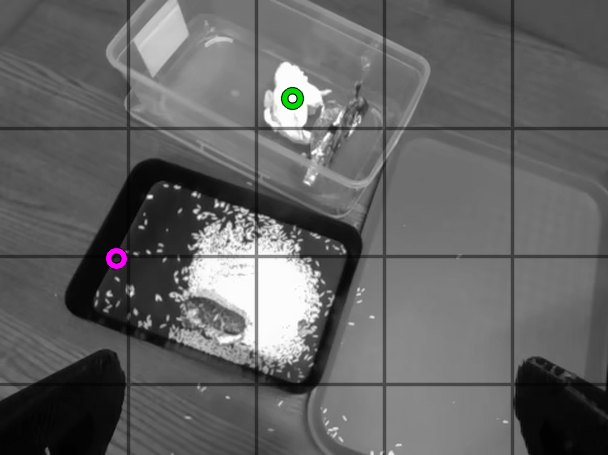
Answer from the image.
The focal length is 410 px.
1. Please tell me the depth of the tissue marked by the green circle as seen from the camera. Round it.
49 centimetres, roughly.
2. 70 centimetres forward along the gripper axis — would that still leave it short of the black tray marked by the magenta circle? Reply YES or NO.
NO
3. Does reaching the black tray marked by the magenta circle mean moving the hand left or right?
That's left.
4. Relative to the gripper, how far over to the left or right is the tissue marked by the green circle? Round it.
Approximately 3 centimetres left.
